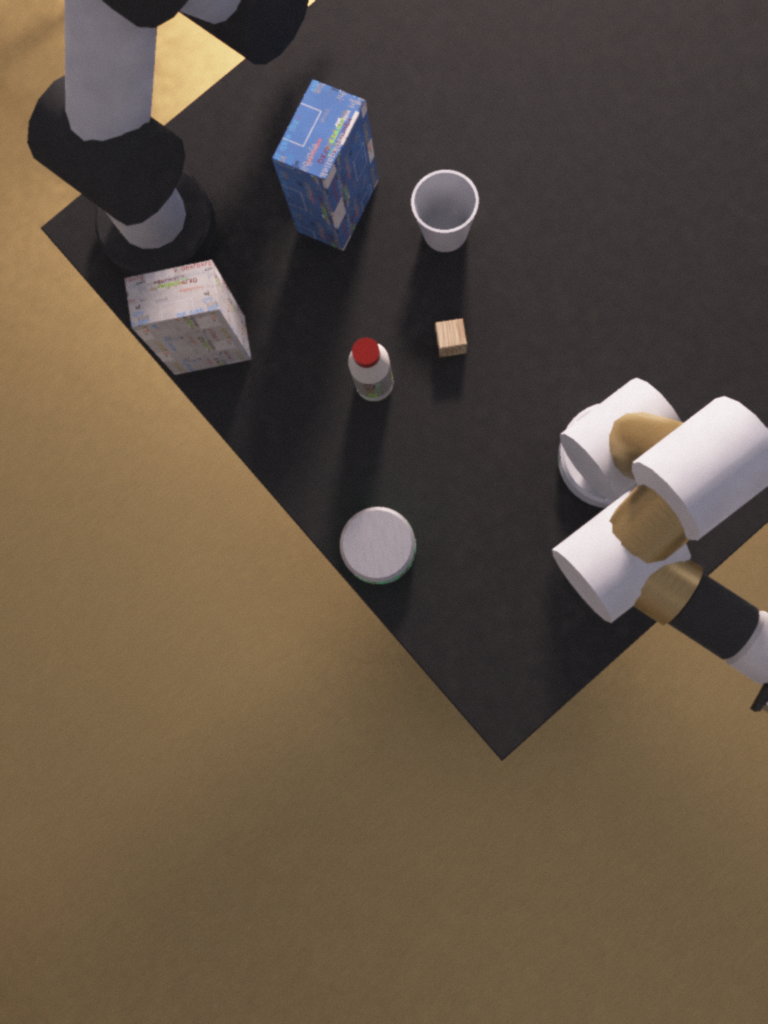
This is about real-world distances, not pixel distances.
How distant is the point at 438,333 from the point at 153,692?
45.66 inches

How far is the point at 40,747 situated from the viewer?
2003mm

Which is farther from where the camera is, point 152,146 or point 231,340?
point 231,340

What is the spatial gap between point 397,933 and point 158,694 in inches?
26.02

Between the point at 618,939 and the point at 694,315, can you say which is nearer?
the point at 694,315

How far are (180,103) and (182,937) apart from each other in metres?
1.771

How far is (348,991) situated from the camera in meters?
1.884

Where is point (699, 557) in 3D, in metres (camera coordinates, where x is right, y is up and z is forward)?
(0.356, -0.051, 1.116)

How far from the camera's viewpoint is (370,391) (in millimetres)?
1133

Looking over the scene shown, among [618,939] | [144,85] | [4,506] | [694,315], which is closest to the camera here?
[144,85]

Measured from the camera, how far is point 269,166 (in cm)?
123.3

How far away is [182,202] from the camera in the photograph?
3.900 ft

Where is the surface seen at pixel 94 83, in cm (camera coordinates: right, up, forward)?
(-27.4, 40.6, 93.7)

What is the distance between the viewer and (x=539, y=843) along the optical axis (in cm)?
190.4

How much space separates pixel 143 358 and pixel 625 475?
1.386m

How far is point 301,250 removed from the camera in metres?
1.212

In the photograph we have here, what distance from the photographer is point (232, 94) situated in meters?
1.253
